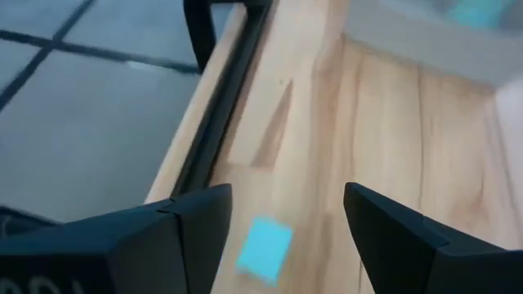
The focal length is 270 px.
depth from camera for the cyan block at 260,260
7.4 inches
Where does the cyan block at 260,260 sit, left or right, with respect to the gripper?
Left
